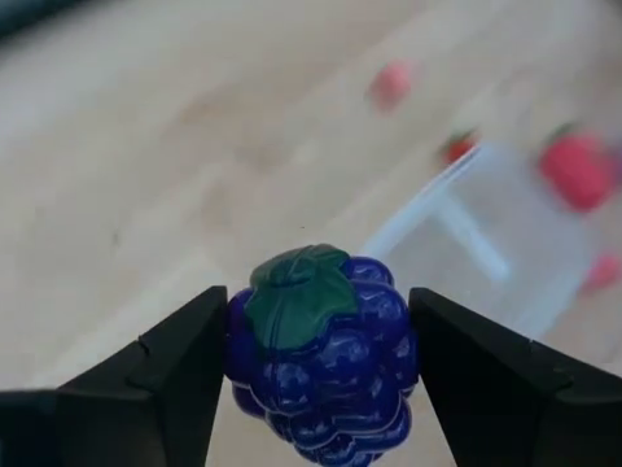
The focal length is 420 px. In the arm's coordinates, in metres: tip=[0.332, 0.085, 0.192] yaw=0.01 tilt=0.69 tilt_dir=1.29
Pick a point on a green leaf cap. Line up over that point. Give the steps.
Green leaf cap: pixel (303, 299)
Spot straight below the gripper: (325, 311)
Error right in the image ≈ -0.010 m
Error up in the image ≈ 0.000 m
Image right, in the arm's axes = (cos(yaw), sin(yaw)) = (cos(0.01), sin(0.01)) = (1.000, 0.010)
Image up, in the arm's axes = (-sin(yaw), cos(yaw)) = (-0.010, 1.000)
Move = error right × image right + error up × image up = -0.010 × (1.000, 0.010) + 0.000 × (-0.010, 1.000) = (-0.010, 0.000) m
New position = tip + move = (0.332, 0.085) + (-0.010, 0.000) = (0.322, 0.085) m
Length of the move = √((-0.010)² + 0.000²) = 0.010 m
Lined up before the move (within 0.02 m)? 0.010 < 0.02, so yes
